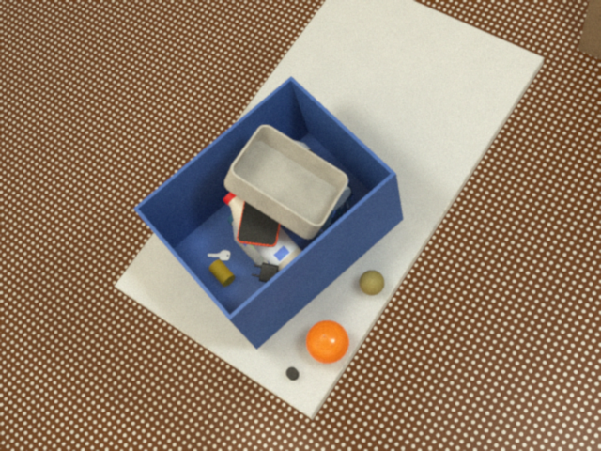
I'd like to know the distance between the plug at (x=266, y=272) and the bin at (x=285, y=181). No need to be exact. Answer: Approx. 0.2 m.
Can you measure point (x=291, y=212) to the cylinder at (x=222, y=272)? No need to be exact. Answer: Approx. 0.3 m.
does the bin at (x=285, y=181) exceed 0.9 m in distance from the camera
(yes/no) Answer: Yes.
